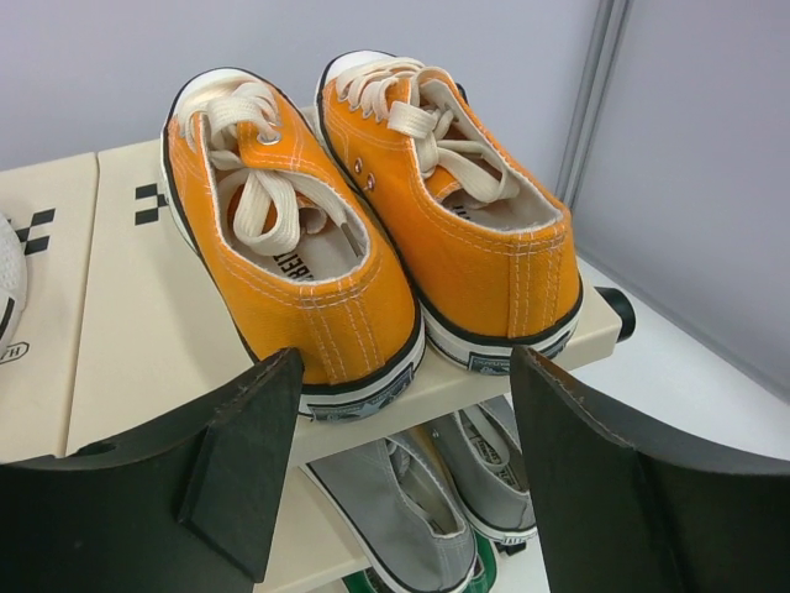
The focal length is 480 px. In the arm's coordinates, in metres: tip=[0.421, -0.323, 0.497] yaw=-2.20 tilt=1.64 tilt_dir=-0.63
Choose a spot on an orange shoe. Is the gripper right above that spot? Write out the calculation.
Orange shoe: pixel (264, 247)
Going straight down, the gripper lands at: (422, 550)
Offset right in the picture ~ -0.047 m
Offset up in the picture ~ 0.036 m
Picture right, in the arm's axes = (cos(yaw), sin(yaw)) = (cos(-2.20), sin(-2.20)) = (-0.589, -0.808)
Picture up, in the arm's axes = (-sin(yaw), cos(yaw)) = (0.808, -0.589)
Move = offset right * picture right + offset up * picture up = -0.047 * (-0.589, -0.808) + 0.036 * (0.808, -0.589) = (0.057, 0.017) m
Target = tip + move = (0.421, -0.323) + (0.057, 0.017) = (0.478, -0.306) m
Distance to move = sqrt(0.057**2 + 0.017**2) = 0.059 m
Lined up (within 0.02 m)? 0.059 >= 0.02, so no
